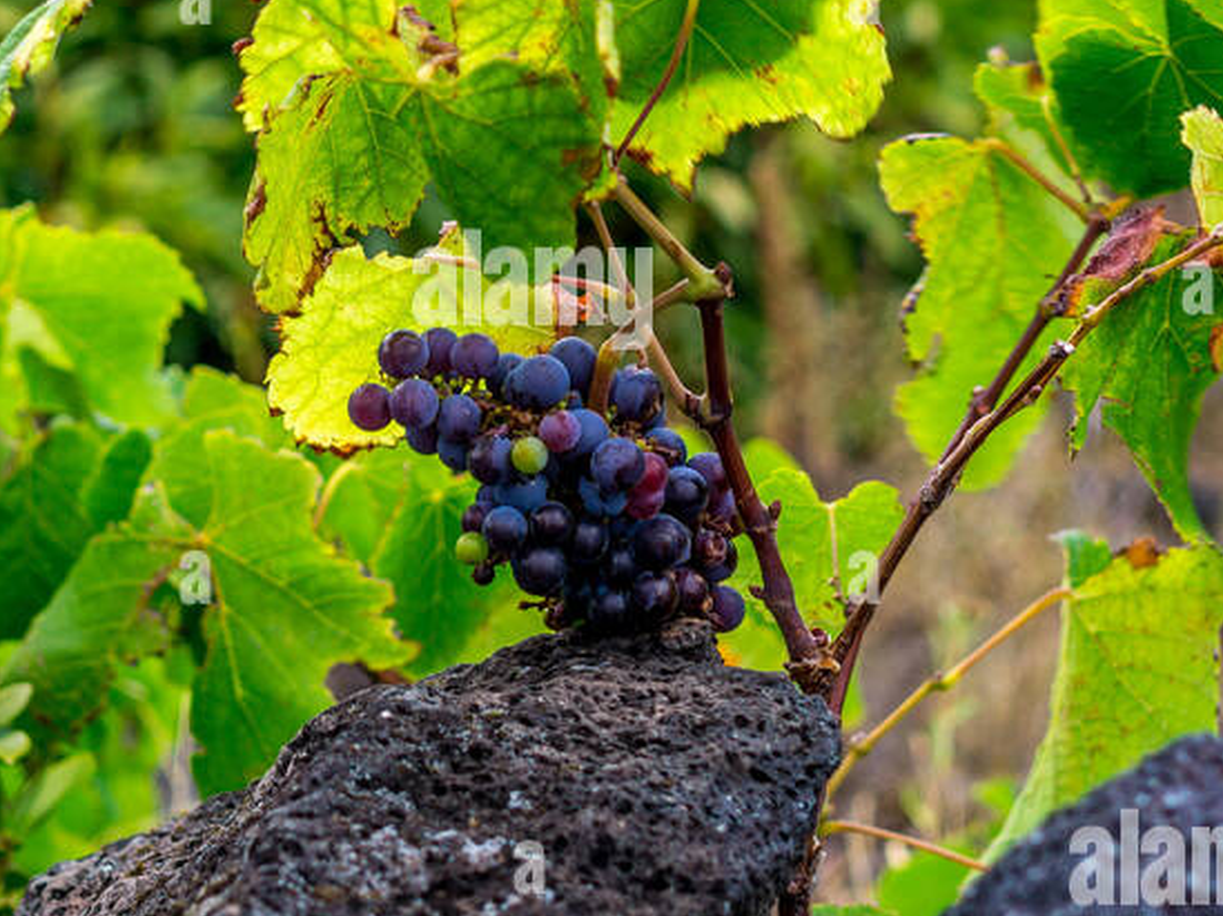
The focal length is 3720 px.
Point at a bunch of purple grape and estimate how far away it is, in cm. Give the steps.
Pixel: (564, 478)
Edge pixels: (384, 339), (742, 611)
Apparent span = √((742 − 384)² + (611 − 339)²) = 450 px
True span ≈ 13.1 cm
Depth = focal length × true span / apparent span = 3720 × 13.1 / 450 = 108.3 cm
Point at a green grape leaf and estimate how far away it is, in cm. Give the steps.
Pixel: (239, 593)
Edge pixels: (32, 667), (346, 556)
Apparent span = √((346 − 32)² + (667 − 556)²) = 333 px
True span ≈ 10.7 cm
Depth = focal length × true span / apparent span = 3720 × 10.7 / 333 = 119.5 cm
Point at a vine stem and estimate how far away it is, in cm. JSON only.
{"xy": [1043, 379], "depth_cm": 112.0}
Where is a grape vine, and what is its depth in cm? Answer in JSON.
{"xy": [754, 14], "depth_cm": 110.2}
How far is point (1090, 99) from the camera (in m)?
1.16
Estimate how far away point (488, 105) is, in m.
1.08
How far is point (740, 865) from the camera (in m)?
1.03
